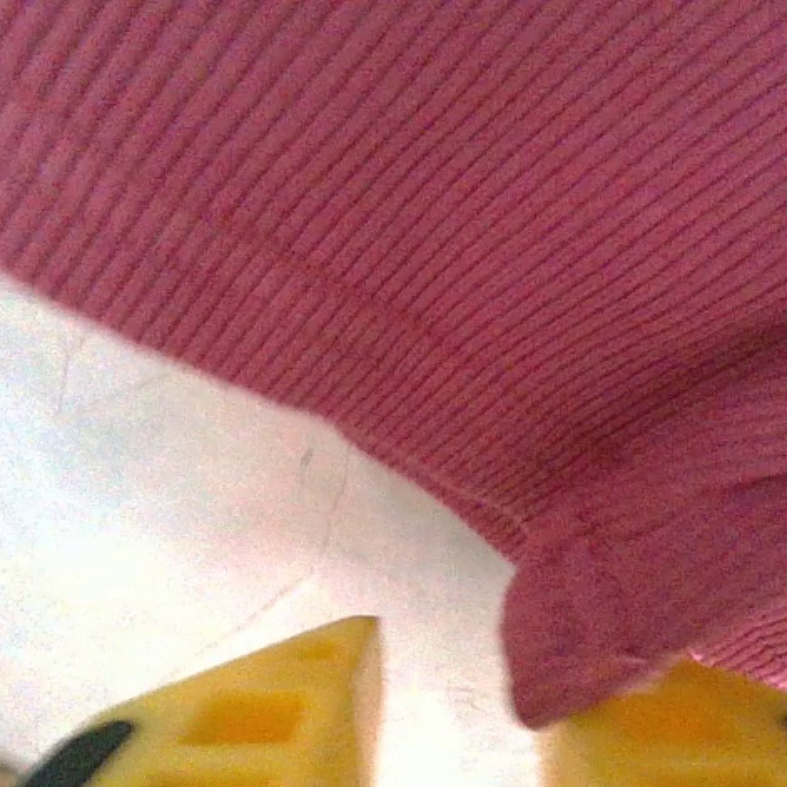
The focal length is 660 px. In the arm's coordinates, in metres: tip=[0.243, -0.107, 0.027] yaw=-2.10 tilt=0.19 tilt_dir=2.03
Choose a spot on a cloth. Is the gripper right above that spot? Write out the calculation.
Cloth: pixel (578, 635)
Where the gripper would land: (464, 581)
Offset right in the image ≈ 0.015 m
Offset up in the image ≈ 0.014 m, ignoring height (the point only appears below the landing spot because of the viewpoint)
Image right, in the arm's axes = (cos(yaw), sin(yaw)) = (cos(-2.10), sin(-2.10)) = (-0.505, -0.863)
Image up, in the arm's axes = (-sin(yaw), cos(yaw)) = (0.863, -0.505)
Move = offset right × image right + offset up × image up = 0.015 × (-0.505, -0.863) + 0.014 × (0.863, -0.505) = (0.005, -0.020) m
Target = tip + move = (0.243, -0.107) + (0.005, -0.020) = (0.248, -0.127) m
Distance to move = √(0.005² + (-0.020)²) = 0.021 m
Lined up (within 0.02 m)? 0.021 ≥ 0.02, so no
